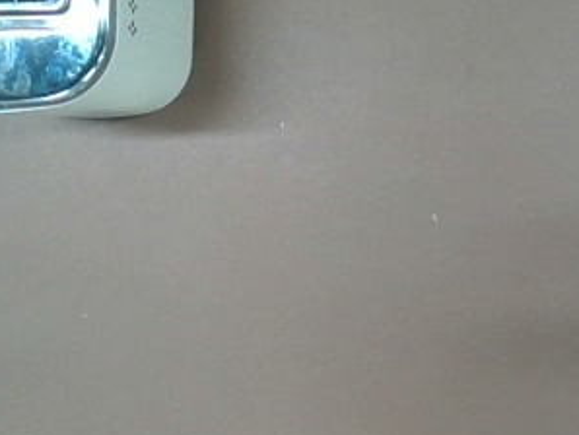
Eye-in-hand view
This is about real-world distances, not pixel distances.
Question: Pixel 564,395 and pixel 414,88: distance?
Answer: 27.5 cm

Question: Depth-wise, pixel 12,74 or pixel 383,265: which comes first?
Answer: pixel 12,74

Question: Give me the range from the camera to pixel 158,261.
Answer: 62.7 cm

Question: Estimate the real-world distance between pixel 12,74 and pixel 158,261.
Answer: 22.0 cm

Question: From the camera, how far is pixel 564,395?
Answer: 58.4 cm

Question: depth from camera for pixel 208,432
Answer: 63.5 cm

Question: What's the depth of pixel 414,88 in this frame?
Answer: 58.0 cm

